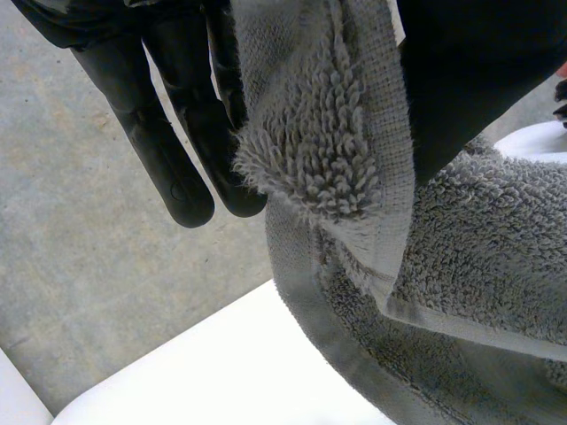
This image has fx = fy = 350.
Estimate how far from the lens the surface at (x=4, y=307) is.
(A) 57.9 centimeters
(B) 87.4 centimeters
A
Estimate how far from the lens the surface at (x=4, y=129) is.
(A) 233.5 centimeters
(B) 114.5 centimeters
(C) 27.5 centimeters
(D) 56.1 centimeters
D
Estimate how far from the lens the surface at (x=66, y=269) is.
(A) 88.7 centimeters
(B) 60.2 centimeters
B
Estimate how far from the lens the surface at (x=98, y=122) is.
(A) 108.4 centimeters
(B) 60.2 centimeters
B
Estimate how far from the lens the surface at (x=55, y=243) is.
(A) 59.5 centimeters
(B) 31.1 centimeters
A
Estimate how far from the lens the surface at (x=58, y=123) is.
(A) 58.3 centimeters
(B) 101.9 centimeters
A
